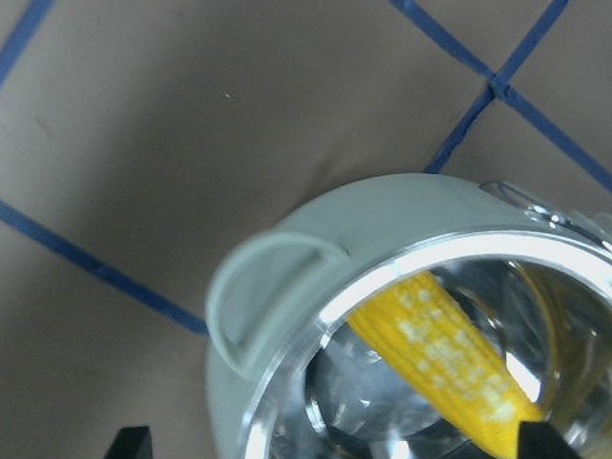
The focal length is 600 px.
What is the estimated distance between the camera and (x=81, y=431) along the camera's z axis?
1.273 feet

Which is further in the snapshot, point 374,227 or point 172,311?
point 172,311

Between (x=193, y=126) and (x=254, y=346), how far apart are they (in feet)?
0.490

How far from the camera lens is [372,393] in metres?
0.383

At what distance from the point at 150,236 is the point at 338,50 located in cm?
16.1

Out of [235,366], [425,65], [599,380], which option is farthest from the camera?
[425,65]

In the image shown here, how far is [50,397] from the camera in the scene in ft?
1.239

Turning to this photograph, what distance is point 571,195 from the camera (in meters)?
0.419

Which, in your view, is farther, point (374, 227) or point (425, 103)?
point (425, 103)

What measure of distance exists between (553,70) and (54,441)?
0.405 m

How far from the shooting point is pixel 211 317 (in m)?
0.258

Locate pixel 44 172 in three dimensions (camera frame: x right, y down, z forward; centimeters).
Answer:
(-15.3, -3.4, 34.4)

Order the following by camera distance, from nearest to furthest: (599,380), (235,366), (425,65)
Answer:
1. (235,366)
2. (599,380)
3. (425,65)

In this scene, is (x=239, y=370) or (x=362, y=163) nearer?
(x=239, y=370)

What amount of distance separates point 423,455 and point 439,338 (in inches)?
4.84

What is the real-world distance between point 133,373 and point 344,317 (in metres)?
0.186

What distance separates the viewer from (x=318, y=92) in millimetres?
365

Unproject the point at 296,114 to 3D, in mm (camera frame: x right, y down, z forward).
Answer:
(-6, -71, 366)

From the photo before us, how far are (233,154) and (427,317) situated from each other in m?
0.150

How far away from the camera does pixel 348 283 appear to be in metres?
0.256

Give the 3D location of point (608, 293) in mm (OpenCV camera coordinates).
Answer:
(145, 31, 293)

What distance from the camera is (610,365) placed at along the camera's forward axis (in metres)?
0.332

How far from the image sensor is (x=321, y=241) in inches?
10.36
